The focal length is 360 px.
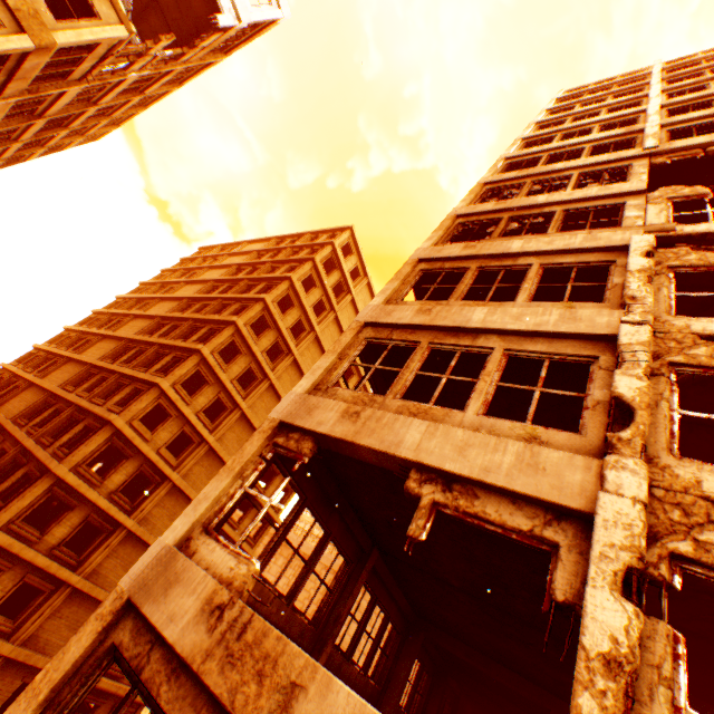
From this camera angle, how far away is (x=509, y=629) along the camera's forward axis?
26.2 ft

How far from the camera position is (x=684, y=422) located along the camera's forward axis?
927 centimetres

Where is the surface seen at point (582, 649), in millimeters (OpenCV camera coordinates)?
(1767, 2291, 2793)

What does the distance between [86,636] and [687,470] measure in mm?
7005

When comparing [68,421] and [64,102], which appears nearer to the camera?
[64,102]

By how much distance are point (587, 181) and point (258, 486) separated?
2652cm

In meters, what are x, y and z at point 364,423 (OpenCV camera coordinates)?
(0.11, 1.03, 5.53)

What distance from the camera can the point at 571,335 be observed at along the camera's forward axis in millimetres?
5688

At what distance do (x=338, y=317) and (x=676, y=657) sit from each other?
30.3 m

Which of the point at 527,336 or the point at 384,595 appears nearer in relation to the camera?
the point at 527,336

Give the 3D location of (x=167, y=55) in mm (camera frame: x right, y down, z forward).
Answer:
(-8831, -14093, 16672)

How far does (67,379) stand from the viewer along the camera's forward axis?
25078 mm

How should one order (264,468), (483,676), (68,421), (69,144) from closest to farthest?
1. (264,468)
2. (483,676)
3. (68,421)
4. (69,144)

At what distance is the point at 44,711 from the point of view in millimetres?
3852

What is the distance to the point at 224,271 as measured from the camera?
35.4m

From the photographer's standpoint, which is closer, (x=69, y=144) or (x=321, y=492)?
(x=321, y=492)

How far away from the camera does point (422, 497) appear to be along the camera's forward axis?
443 cm

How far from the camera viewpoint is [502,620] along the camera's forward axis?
308 inches

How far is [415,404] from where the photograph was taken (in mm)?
5676

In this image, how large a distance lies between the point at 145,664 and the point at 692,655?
1474 centimetres

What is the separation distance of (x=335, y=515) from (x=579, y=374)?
18.6ft

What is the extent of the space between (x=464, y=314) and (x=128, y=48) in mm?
17522

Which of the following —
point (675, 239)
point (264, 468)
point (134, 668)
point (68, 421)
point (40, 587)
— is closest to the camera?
point (134, 668)
